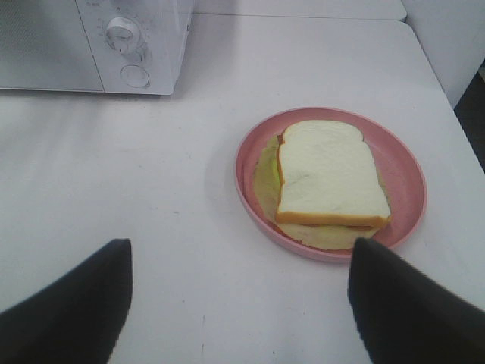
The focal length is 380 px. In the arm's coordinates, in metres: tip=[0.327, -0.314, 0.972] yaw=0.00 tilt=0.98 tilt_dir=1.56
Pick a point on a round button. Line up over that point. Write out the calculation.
Round button: at (133, 75)
Where the gripper would land: below the picture
Gap right in the picture ≈ -0.130 m
Gap up in the picture ≈ 0.341 m
Picture right, in the arm's axes = (cos(yaw), sin(yaw)) = (cos(0.00), sin(0.00)) = (1.000, 0.000)
Picture up, in the arm's axes = (-sin(yaw), cos(yaw)) = (0.000, 1.000)
Move = gap right × picture right + gap up × picture up = -0.130 × (1.000, 0.000) + 0.341 × (0.000, 1.000) = (-0.130, 0.341) m
Goal = tip + move = (0.327, -0.314) + (-0.130, 0.341) = (0.197, 0.027) m
Length of the move = √((-0.130)² + 0.341²) = 0.365 m
Lined up before moving (within 0.02 m)? 0.365 ≥ 0.02, so no
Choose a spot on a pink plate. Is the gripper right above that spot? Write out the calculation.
Pink plate: at (396, 163)
Where the gripper would land: below the picture
Gap right in the picture ≈ 0.196 m
Gap up in the picture ≈ 0.223 m
Picture right, in the arm's axes = (cos(yaw), sin(yaw)) = (cos(0.00), sin(0.00)) = (1.000, 0.000)
Picture up, in the arm's axes = (-sin(yaw), cos(yaw)) = (0.000, 1.000)
Move = gap right × picture right + gap up × picture up = 0.196 × (1.000, 0.000) + 0.223 × (0.000, 1.000) = (0.196, 0.223) m
Goal = tip + move = (0.327, -0.314) + (0.196, 0.223) = (0.523, -0.091) m
Length of the move = √(0.196² + 0.223²) = 0.297 m
Lined up (within 0.02 m)? 0.297 ≥ 0.02, so no
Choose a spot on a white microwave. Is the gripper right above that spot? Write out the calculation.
White microwave: at (93, 45)
Where the gripper would land: below the picture
Gap right in the picture ≈ -0.170 m
Gap up in the picture ≈ 0.344 m
Picture right, in the arm's axes = (cos(yaw), sin(yaw)) = (cos(0.00), sin(0.00)) = (1.000, 0.000)
Picture up, in the arm's axes = (-sin(yaw), cos(yaw)) = (0.000, 1.000)
Move = gap right × picture right + gap up × picture up = -0.170 × (1.000, 0.000) + 0.344 × (0.000, 1.000) = (-0.170, 0.344) m
Goal = tip + move = (0.327, -0.314) + (-0.170, 0.344) = (0.157, 0.030) m
Length of the move = √((-0.170)² + 0.344²) = 0.384 m
Lined up (within 0.02 m)? 0.384 ≥ 0.02, so no
